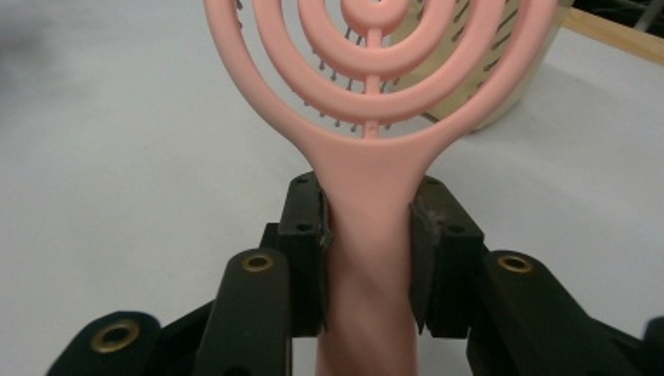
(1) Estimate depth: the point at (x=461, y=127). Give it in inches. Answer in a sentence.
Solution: The distance from the camera to the point at (x=461, y=127) is 3.2 inches.
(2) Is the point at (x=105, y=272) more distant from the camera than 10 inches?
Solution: no
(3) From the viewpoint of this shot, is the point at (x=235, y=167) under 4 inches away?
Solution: no
